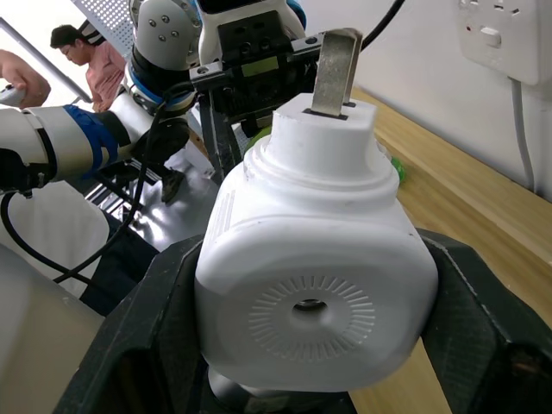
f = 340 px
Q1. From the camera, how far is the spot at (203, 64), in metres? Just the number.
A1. 0.201

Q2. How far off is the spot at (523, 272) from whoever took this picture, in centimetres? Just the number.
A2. 36.5

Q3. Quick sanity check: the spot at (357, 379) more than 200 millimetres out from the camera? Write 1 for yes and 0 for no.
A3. 0

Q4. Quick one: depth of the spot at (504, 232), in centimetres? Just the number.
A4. 40.0

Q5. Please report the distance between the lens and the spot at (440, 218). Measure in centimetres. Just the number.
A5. 45.7

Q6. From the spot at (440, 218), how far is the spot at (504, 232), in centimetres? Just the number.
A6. 7.8

